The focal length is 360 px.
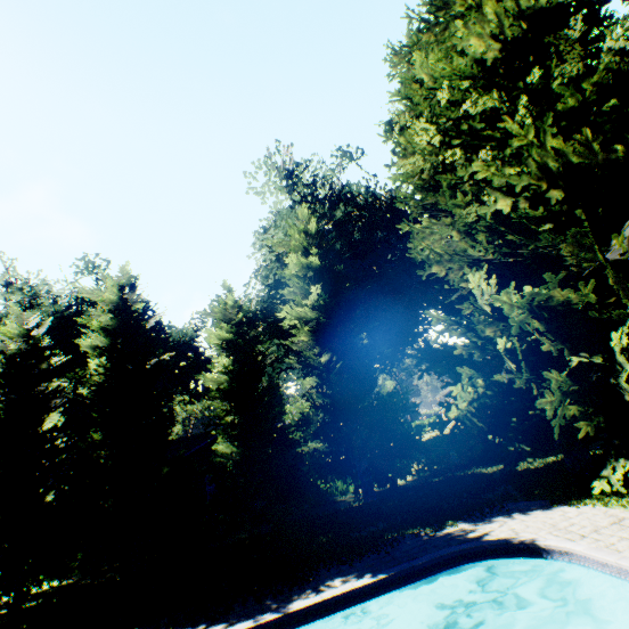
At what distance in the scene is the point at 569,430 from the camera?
43.2ft

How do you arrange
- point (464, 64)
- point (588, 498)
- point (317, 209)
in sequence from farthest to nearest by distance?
1. point (317, 209)
2. point (464, 64)
3. point (588, 498)

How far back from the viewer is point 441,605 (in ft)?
30.9

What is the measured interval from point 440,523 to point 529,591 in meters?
3.30

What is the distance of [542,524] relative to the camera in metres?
10.1

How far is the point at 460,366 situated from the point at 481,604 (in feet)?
29.1

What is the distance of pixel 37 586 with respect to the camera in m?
16.5

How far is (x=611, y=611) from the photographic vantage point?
768 centimetres

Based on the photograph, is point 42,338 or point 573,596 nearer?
point 573,596

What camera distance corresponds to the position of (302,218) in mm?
22389

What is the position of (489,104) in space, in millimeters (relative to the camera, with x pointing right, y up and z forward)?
(6539, 7849, 13311)

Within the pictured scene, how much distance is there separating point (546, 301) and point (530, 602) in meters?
8.24

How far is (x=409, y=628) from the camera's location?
9.13 metres

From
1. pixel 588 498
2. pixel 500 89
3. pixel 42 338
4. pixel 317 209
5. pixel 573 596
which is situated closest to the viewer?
pixel 573 596

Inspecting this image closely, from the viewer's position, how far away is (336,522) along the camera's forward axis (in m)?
15.6

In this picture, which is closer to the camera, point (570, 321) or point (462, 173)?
point (570, 321)

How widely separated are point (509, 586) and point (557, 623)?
45.1 inches

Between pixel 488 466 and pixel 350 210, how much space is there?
815 inches

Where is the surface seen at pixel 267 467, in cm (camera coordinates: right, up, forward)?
(-202, -664, 1597)

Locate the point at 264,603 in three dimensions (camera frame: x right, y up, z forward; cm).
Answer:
(-128, -755, 965)

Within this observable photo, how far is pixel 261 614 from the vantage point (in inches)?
357

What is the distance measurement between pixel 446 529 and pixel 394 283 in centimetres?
2464

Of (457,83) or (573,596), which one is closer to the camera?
(573,596)
